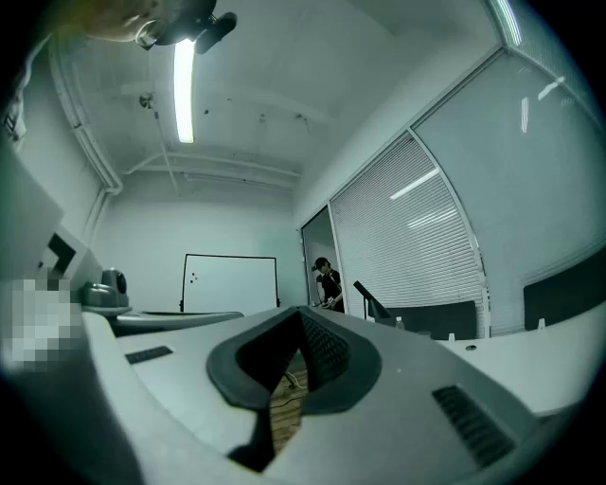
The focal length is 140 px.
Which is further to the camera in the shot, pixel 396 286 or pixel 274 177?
pixel 274 177

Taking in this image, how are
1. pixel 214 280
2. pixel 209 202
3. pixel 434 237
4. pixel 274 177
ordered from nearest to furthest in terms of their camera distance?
pixel 434 237 → pixel 214 280 → pixel 209 202 → pixel 274 177

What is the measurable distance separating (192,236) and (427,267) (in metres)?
2.929

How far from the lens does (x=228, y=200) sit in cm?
243.6

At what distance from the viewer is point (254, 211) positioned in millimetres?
2546

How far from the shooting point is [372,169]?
1.306m

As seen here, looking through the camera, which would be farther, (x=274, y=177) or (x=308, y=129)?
(x=274, y=177)

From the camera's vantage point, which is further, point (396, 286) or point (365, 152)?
point (365, 152)

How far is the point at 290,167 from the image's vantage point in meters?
2.749

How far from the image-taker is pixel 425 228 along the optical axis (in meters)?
0.862

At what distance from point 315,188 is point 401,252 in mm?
1639

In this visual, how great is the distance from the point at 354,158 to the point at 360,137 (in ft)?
0.883

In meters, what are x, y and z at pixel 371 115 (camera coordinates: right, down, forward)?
(0.777, -1.419, 1.232)

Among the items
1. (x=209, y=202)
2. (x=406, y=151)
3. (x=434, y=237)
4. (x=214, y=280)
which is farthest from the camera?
(x=209, y=202)

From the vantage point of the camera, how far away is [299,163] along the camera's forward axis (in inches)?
105.90

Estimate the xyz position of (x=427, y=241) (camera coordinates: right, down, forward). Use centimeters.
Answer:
(89.8, 1.1, 84.6)

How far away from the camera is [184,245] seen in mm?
1878

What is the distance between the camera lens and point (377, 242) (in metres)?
1.248

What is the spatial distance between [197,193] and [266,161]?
145.0cm

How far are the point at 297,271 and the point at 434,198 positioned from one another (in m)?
2.087

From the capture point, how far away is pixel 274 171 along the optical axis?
2735 mm

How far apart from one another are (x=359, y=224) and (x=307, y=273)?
133.0 cm

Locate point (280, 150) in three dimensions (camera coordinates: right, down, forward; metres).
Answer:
(-0.415, -1.634, 2.351)
